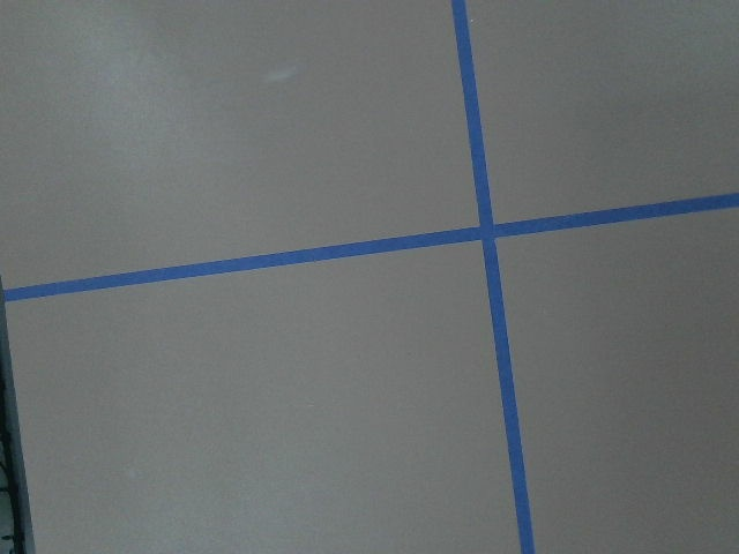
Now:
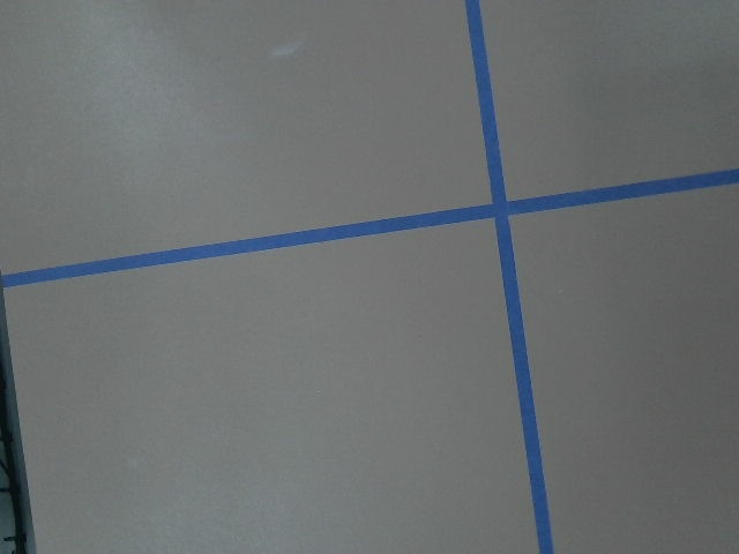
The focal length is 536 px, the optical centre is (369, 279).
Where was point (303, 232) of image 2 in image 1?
[296, 251]
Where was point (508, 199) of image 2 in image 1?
[495, 222]
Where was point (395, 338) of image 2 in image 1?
[385, 355]
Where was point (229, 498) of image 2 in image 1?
[223, 507]
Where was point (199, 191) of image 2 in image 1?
[196, 210]
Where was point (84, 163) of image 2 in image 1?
[84, 181]
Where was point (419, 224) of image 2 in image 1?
[409, 245]
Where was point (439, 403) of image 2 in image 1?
[427, 418]
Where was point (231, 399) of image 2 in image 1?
[226, 413]
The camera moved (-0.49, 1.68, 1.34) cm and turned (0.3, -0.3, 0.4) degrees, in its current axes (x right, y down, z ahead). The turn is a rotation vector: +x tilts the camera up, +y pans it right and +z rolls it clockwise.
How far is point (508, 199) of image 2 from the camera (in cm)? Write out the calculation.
In image 1: (495, 222)
Lens distortion: small
Corrected for the turn = (495, 222) rotated by (-0.3, 0.3, -0.4) degrees = (498, 224)
Disparity in y = 224 - 199 = 25 px
Pixels from centre = 224 - 279 = -55 px
Depth = (focal length × move down - pixels from centre × move ahead) / disparity = (536 × 1.68 - (-55) × 1.34) / 25 = (900.48 - (-73.7)) / 25 = 974.18 / 25 = 39.0 cm
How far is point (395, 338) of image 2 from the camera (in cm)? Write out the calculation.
In image 1: (385, 355)
Lens distortion: small
Corrected for the turn = (385, 355) rotated by (-0.3, 0.3, -0.4) degrees = (388, 358)
Disparity in y = 358 - 338 = 20 px
Pixels from centre = 358 - 279 = 79 px
Depth = (focal length × move down - pixels from centre × move ahead) / disparity = (536 × 1.68 - 79 × 1.34) / 20 = (900.48 - 105.86) / 20 = 794.62 / 20 = 39.7 cm
